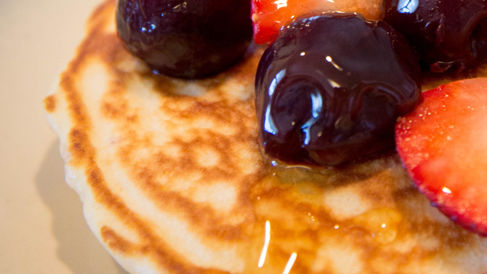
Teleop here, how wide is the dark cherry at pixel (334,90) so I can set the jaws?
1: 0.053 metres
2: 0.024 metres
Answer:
2: 0.024 metres
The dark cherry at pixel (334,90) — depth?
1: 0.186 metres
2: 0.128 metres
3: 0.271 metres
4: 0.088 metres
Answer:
3: 0.271 metres
